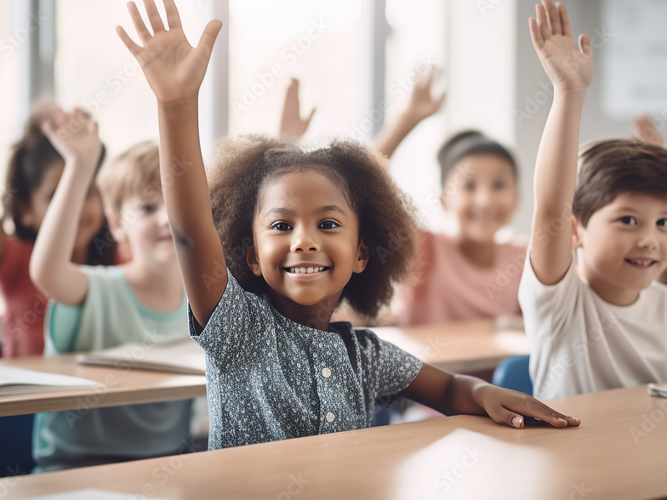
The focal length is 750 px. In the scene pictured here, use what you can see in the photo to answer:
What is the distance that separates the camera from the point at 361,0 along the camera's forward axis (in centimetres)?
417

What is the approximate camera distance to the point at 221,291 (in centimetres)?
110

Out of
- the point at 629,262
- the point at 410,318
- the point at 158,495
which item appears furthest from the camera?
the point at 410,318

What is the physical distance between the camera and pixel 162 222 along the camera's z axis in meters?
2.11

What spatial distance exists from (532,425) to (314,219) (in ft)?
1.49

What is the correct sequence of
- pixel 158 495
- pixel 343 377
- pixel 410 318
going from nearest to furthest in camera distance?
pixel 158 495 < pixel 343 377 < pixel 410 318

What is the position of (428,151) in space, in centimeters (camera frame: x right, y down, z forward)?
(56, -58, 448)

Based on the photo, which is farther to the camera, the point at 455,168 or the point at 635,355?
the point at 455,168

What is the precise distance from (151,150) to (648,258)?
1.41 m

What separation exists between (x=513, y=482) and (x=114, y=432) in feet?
4.57

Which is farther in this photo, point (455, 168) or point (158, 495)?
point (455, 168)

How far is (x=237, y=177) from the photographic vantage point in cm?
129

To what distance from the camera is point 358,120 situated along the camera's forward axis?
4.22m

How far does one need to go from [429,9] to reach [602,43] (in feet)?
3.33

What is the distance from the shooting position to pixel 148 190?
2139 mm

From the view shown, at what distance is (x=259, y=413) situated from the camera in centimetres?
116

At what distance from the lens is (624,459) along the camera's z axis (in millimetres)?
940

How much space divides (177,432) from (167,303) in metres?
0.37

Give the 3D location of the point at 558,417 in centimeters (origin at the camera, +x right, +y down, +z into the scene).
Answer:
(33, 25, 112)

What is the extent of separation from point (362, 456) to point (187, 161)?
17.5 inches

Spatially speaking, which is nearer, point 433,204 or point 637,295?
point 637,295

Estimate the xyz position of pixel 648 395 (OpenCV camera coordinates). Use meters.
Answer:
(0.57, 0.26, 1.38)

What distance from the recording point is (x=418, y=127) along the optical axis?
4403mm
